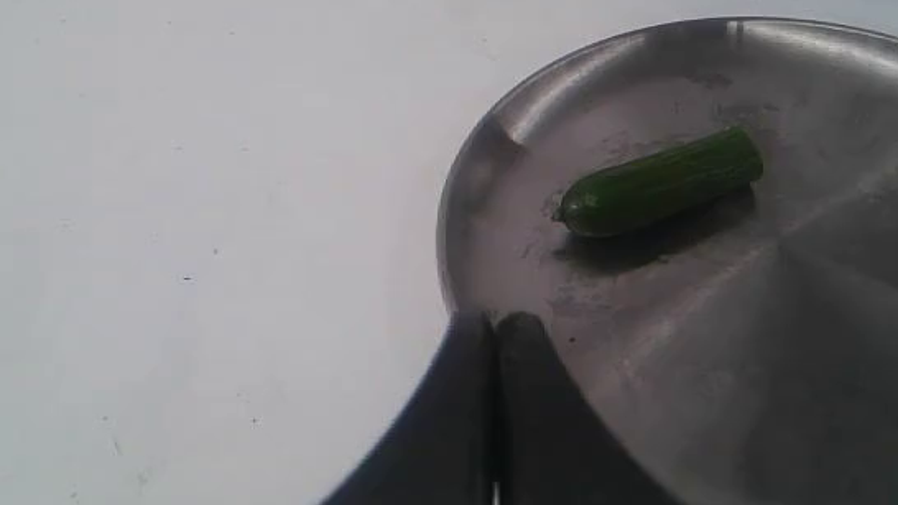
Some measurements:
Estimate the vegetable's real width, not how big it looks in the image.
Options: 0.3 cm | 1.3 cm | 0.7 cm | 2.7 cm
2.7 cm
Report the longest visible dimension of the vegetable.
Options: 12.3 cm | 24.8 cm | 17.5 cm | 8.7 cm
8.7 cm
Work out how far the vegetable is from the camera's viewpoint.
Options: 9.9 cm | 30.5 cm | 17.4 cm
30.5 cm
